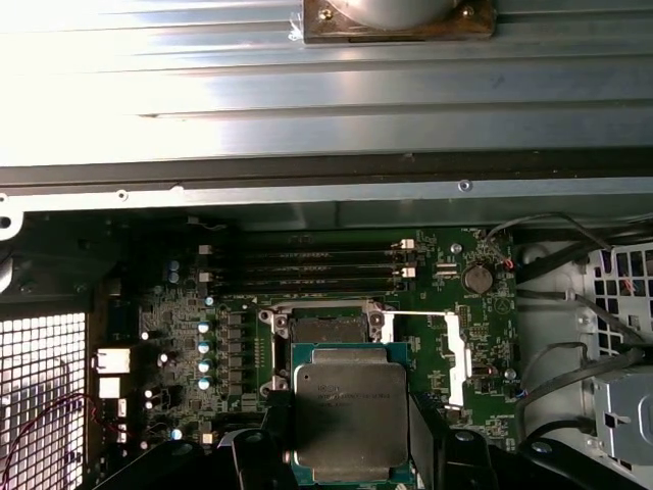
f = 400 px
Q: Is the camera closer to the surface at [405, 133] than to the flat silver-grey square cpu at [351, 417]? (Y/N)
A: N
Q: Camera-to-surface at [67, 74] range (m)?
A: 0.344
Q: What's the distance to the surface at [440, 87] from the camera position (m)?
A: 0.337
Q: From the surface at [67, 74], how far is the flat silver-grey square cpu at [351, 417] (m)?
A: 0.371
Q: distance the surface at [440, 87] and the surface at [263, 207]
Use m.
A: 0.198
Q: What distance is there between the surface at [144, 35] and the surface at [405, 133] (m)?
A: 0.240
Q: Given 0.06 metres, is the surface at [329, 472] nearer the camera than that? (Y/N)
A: N
